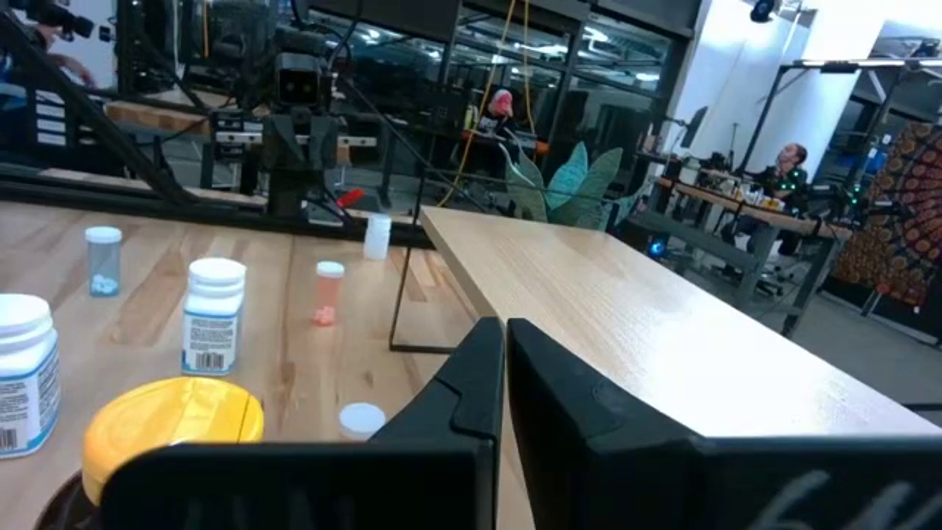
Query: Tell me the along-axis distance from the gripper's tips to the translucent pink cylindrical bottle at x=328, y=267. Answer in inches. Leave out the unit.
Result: 13.7
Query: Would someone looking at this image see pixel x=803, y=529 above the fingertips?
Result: no
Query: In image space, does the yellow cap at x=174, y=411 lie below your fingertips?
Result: yes
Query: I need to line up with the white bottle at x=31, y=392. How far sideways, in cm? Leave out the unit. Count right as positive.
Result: -25.1
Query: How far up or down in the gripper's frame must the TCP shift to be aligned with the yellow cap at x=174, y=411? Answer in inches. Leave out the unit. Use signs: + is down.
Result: 1.5
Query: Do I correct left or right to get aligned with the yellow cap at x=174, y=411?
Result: left
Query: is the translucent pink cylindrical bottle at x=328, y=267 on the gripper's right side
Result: no
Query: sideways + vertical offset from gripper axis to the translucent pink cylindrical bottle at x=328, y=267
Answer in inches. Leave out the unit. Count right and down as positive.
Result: -5.8, 4.6
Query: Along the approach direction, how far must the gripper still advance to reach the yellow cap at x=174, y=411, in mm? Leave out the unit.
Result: 23
